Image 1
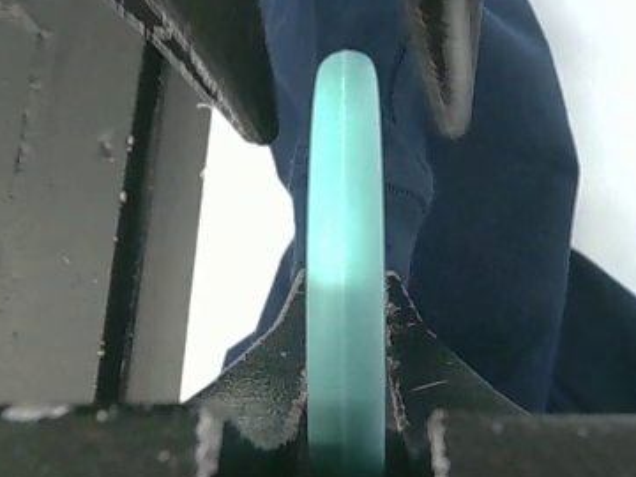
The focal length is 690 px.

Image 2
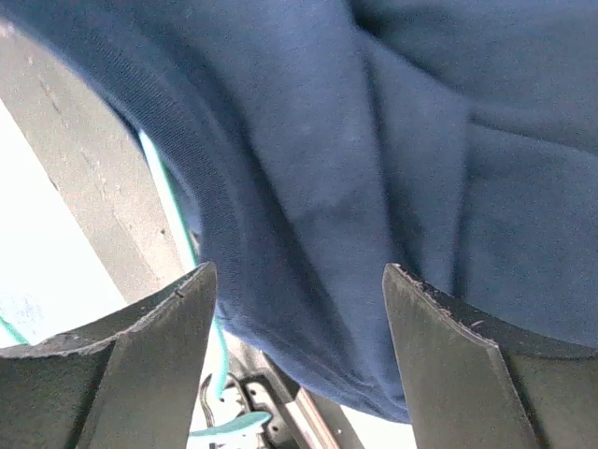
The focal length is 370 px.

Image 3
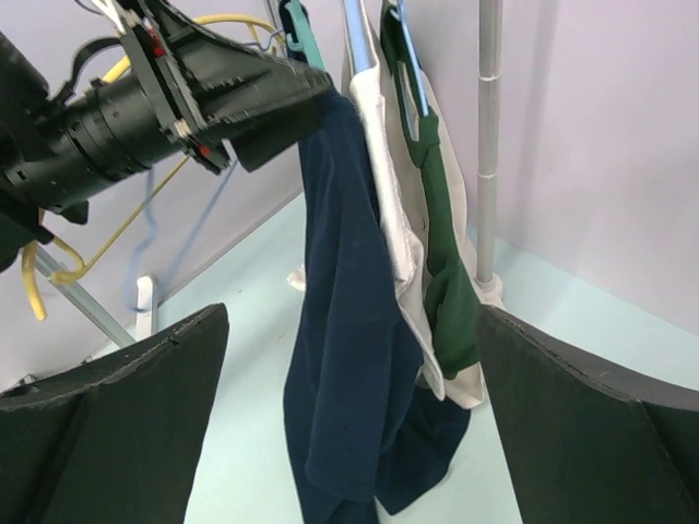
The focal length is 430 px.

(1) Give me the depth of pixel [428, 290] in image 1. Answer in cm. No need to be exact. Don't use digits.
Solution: twenty-six centimetres
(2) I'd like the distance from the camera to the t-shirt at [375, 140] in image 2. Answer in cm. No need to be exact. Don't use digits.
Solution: sixteen centimetres
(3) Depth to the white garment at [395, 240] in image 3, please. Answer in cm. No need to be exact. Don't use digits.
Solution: thirty-one centimetres
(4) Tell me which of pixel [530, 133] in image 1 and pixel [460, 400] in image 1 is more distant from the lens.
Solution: pixel [530, 133] in image 1
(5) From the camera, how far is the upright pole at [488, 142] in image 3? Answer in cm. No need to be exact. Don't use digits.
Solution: forty-seven centimetres
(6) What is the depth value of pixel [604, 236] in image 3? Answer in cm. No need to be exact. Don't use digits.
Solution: fifty-nine centimetres
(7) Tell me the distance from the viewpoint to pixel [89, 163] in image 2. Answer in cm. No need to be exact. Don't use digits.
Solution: thirty-two centimetres
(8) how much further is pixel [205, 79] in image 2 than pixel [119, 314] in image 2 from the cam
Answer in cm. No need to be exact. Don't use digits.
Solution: eight centimetres
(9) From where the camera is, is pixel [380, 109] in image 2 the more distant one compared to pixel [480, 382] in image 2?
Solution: yes
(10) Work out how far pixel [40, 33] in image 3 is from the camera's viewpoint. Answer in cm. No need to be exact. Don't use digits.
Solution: fifty-five centimetres
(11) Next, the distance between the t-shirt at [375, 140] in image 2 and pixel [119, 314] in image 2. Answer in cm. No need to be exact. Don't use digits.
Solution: twelve centimetres
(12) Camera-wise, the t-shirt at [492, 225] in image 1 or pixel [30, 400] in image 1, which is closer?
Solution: the t-shirt at [492, 225] in image 1
